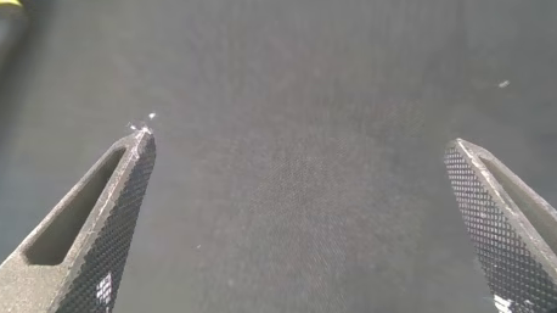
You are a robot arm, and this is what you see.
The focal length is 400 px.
Comparing point [552, 249] and point [146, 42], the smaller distance from the camera belongs to point [552, 249].
From the lens, point [127, 78] is about 31.7 centimetres away.
Point [257, 257] sits 28.5 centimetres from the camera.
From where the picture was taken, point [266, 207] is about 28.8 centimetres away.
Point [10, 298] is at a depth of 7.1 centimetres.
Going straight from point [552, 249] to point [146, 42] covers 30.7 centimetres.
The distance from the camera to point [94, 107] comes out to 31.9 centimetres.
